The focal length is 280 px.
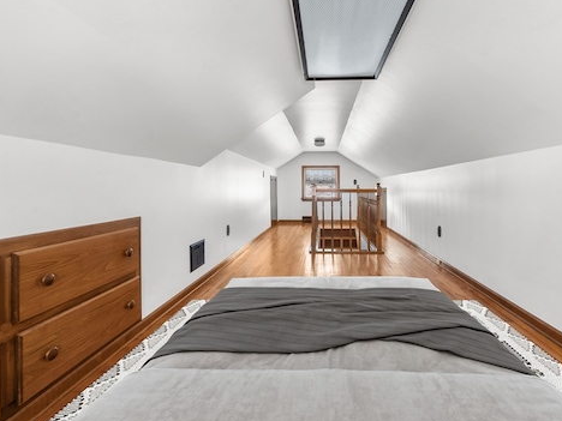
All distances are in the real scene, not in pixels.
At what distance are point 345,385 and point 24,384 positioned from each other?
4.99 ft

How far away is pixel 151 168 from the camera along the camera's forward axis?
8.05 ft

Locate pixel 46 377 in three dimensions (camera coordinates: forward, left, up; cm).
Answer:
(157, 115, -83)

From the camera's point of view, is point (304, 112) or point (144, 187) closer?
point (144, 187)

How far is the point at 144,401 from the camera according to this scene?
2.78 ft

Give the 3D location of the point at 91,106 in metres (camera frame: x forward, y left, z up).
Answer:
(1.56, 0.95, 0.55)

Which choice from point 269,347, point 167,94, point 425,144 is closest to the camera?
point 269,347

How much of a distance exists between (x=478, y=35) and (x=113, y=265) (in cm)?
262

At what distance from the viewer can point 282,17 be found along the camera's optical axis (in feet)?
5.16

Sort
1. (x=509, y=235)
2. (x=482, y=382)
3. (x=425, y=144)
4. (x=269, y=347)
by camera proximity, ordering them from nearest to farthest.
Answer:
(x=482, y=382) → (x=269, y=347) → (x=509, y=235) → (x=425, y=144)

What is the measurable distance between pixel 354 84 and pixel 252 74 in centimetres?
131

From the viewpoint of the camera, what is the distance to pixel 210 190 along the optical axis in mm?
3592

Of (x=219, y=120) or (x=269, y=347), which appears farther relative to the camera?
(x=219, y=120)

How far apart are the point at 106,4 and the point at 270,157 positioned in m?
5.29

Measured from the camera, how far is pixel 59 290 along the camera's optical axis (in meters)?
1.63

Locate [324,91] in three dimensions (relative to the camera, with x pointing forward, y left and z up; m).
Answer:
(3.06, -0.52, 1.36)

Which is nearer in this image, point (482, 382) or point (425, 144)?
point (482, 382)

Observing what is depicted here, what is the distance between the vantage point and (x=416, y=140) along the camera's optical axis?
3.38 metres

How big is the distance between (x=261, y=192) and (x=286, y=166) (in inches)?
90.3

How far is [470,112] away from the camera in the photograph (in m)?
2.05

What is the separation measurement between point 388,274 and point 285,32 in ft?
9.52

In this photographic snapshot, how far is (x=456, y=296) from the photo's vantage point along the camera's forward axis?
2.58 metres

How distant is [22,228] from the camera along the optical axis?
151 cm
